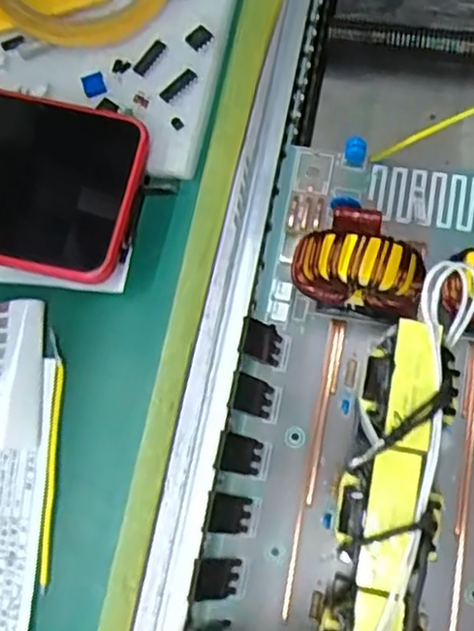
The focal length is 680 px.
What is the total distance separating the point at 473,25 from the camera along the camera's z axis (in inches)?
17.37

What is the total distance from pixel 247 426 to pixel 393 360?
0.256 ft

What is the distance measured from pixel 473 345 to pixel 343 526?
102mm

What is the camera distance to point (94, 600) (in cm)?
27.6

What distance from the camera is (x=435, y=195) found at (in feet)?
1.006

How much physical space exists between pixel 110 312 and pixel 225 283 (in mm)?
53

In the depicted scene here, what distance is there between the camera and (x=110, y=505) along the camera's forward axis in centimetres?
28.5

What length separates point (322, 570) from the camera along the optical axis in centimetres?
27.6

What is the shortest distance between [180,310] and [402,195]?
0.374ft

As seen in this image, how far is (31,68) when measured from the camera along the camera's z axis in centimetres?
32.7

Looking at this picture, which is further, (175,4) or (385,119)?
(385,119)

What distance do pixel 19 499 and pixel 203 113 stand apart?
0.185m

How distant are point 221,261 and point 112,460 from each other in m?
0.095

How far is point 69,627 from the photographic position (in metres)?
0.274

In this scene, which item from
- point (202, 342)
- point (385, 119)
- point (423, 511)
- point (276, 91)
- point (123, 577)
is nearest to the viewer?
point (423, 511)

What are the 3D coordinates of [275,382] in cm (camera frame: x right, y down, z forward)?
(1.7, 2.9, 29.7)

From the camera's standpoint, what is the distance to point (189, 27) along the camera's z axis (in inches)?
12.56

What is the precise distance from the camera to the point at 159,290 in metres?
0.305

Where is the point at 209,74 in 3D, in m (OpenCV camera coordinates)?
(-0.013, -0.112, 0.314)

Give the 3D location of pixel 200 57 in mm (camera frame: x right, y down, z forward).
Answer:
(-17, -120, 314)

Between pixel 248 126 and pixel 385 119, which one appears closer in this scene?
pixel 248 126

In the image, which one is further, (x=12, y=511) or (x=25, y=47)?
(x=25, y=47)

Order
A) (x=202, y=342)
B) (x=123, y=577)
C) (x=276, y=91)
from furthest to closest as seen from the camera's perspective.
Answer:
(x=276, y=91) > (x=202, y=342) > (x=123, y=577)
